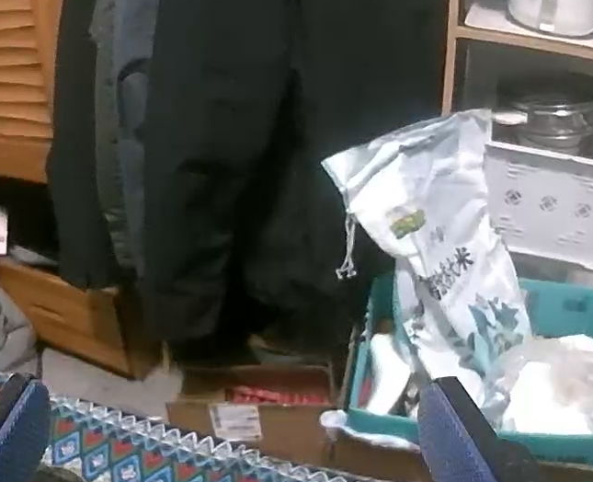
Please estimate how far point x=590, y=15 lies from point x=387, y=199. Give it in cm. Just the number. -> 43.6
Estimate how far point x=437, y=42 lies from point x=59, y=187 in the physical scene. Give it in cm. Just the number. -> 58.8
From the camera's point of view, is point x=437, y=42 more than 56 centimeters away? -> Yes.
Out of point x=142, y=479 and point x=590, y=15, which one is the farther away? -> point x=590, y=15
